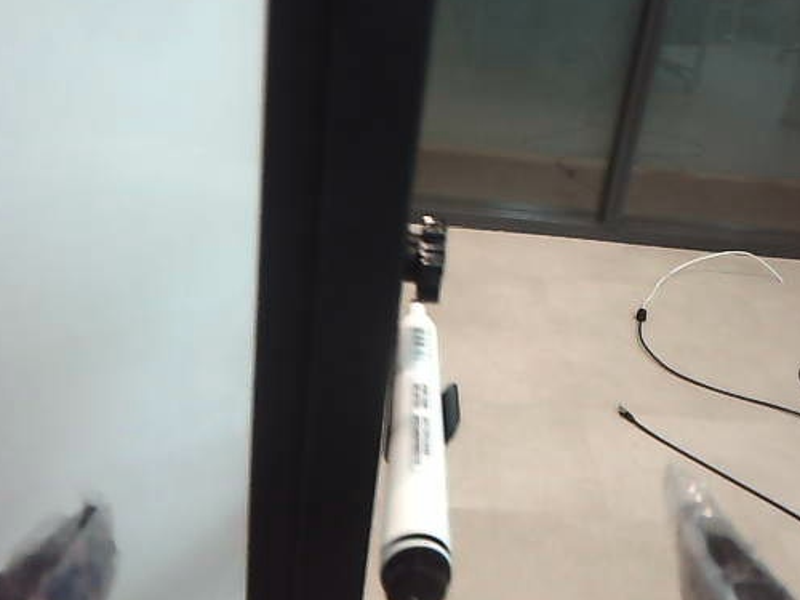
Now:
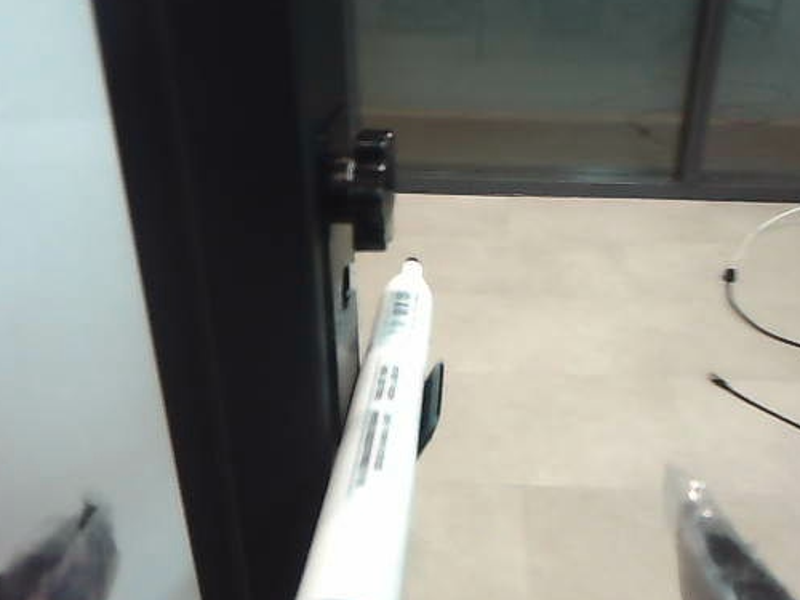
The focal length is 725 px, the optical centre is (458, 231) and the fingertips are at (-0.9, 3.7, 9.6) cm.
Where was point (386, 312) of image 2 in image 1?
[408, 343]
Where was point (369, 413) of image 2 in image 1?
[412, 416]
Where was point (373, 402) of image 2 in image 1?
[413, 409]
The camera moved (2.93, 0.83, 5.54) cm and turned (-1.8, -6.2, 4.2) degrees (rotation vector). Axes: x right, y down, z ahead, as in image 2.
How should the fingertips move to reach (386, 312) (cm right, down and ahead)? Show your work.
Match in image 1: (408, 343)
Lens distortion: small
With the camera's turn undone = (408, 343) rotated by (1.8, 6.2, -4.2) degrees = (494, 320)
Shift in x = 494 - 386 = 108 px
Pixels from centre = 494 - 458 = 36 px
Depth = (focal length * move right - pixels from centre * move ahead) / shift = (725 * 2.93 - 36 * 5.54) / 108 = (2124.25 - 199.44) / 108 = 1924.81 / 108 = 17.8 cm
Right of the camera = (x - centre x) * depth / focal length = (386 - 458) * 17.8 / 725 = -1.8 cm
Down from the camera = (y - centre y) * depth / focal length = (312 - 231) * 17.8 / 725 = 2.0 cm
From the fingertips = (right, down, depth) - fingertips = (-1.8, 2.0, 17.8) - (-0.9, 3.7, 9.6) = (-0.9, -1.7, 8.2) cm
Would closing now pinch that exact spot? no
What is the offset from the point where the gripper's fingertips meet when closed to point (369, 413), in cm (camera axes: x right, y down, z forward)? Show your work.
Match in image 1: (412, 416)
Lens distortion: small
With the camera's turn undone = (412, 416) rotated by (1.8, 6.2, -4.2) degrees = (503, 392)
Shift in x = 503 - 369 = 134 px
Pixels from centre = 503 - 458 = 45 px
Depth = (focal length * move right - pixels from centre * move ahead) / shift = (725 * 2.93 - 45 * 5.54) / 134 = (2124.25 - 249.3) / 134 = 1874.95 / 134 = 14.0 cm
Right of the camera = (x - centre x) * depth / focal length = (369 - 458) * 14.0 / 725 = -1.7 cm
Down from the camera = (y - centre y) * depth / focal length = (413 - 231) * 14.0 / 725 = 3.5 cm
From the fingertips = (right, down, depth) - fingertips = (-1.7, 3.5, 14.0) - (-0.9, 3.7, 9.6) = (-0.8, -0.2, 4.4) cm
Would closing now pinch that exact spot? no
